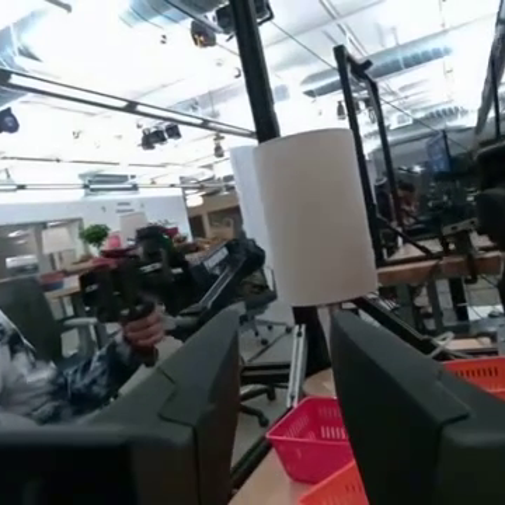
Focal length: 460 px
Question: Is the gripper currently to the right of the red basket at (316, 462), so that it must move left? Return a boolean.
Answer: false

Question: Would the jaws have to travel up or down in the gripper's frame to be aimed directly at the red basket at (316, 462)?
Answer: down

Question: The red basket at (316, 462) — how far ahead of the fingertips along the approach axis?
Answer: 28.6 centimetres

